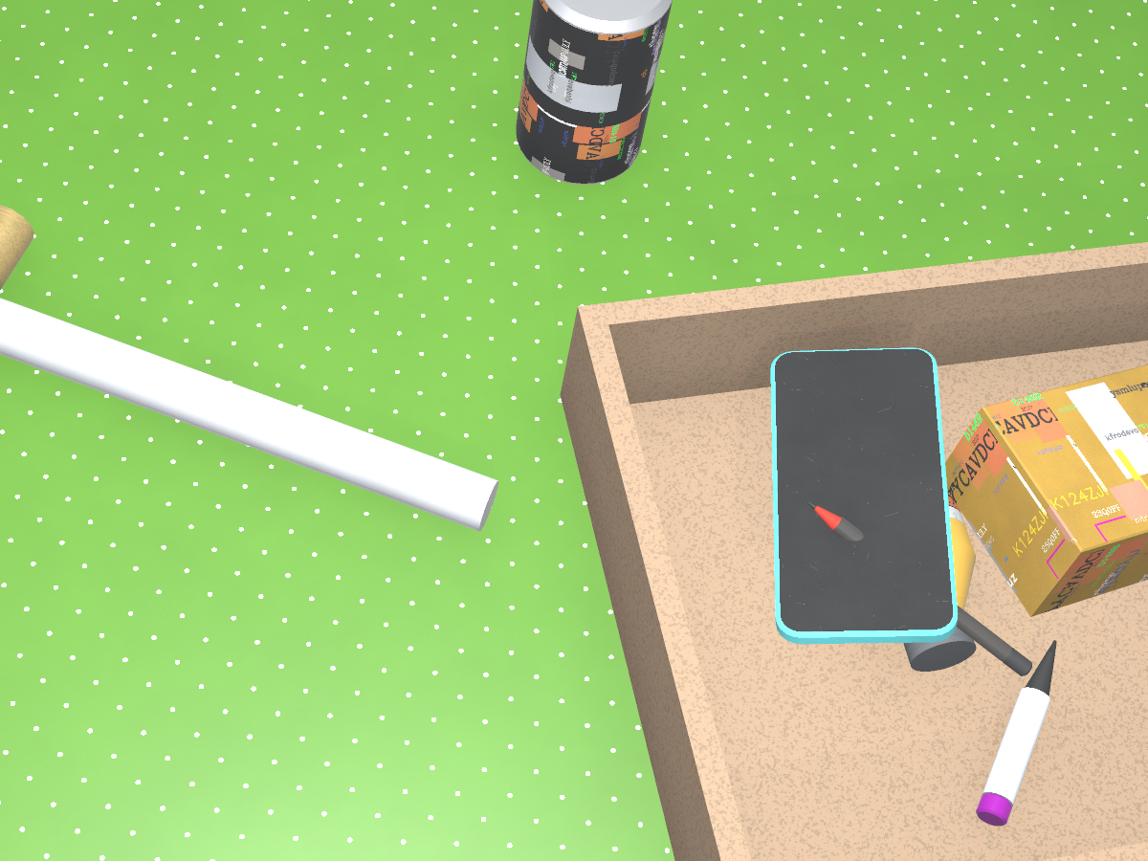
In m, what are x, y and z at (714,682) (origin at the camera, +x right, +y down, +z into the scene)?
(0.063, 0.113, 0.933)

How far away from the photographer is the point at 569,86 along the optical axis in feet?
3.320

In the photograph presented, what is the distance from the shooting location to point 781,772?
2.999 ft

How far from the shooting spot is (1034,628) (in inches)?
38.06

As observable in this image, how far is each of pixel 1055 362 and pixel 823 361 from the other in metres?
0.156

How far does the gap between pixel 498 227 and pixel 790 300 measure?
0.174m

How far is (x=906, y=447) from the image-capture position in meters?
0.924

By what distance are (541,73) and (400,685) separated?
0.310 meters

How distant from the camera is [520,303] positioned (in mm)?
1034

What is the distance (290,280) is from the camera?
1.026 m

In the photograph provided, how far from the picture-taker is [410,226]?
3.449 feet

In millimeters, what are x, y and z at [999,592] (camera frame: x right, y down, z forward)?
(199, 76, 974)

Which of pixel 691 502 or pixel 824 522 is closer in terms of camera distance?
pixel 824 522

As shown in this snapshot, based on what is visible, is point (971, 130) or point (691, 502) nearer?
point (691, 502)

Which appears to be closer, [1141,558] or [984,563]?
[1141,558]

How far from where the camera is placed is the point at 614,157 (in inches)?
41.75

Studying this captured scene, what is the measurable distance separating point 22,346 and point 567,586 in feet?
0.906
